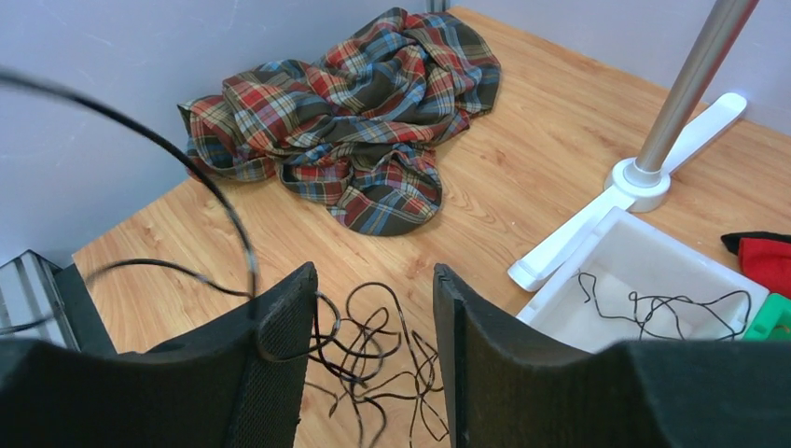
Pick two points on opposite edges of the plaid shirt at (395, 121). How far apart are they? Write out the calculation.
Real size ≈ 35.5 cm
Edge pixels: (257, 180), (499, 77)
Size in pixels = sqrt((499 - 257)^2 + (180 - 77)^2) = 263 px
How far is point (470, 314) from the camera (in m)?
0.10
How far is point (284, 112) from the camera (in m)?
0.46
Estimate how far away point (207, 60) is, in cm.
51.3
